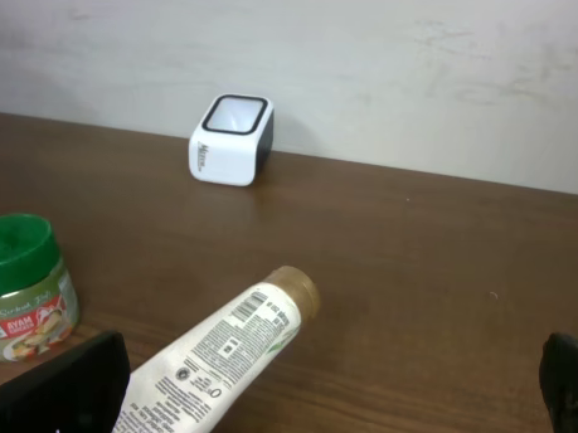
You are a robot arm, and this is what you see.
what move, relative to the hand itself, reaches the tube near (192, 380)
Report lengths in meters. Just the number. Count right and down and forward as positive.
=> (-0.082, +0.123, +0.102)
